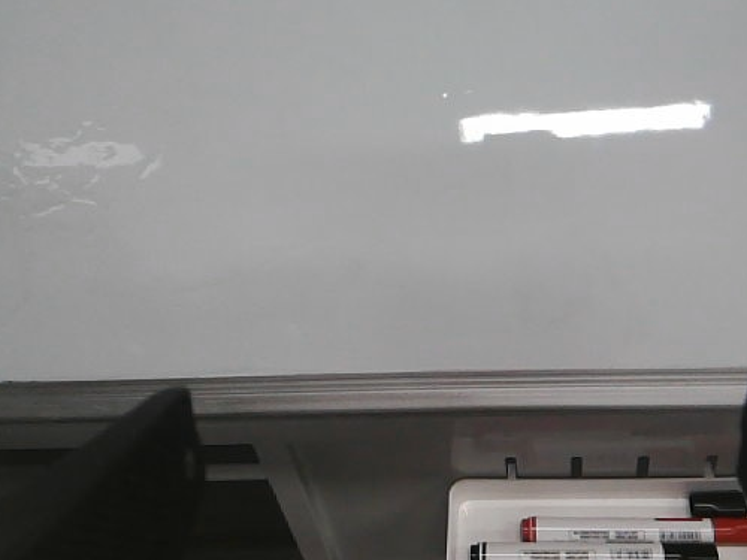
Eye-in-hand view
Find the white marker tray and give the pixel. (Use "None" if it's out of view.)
(483,502)
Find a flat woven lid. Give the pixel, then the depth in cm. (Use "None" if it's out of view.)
None
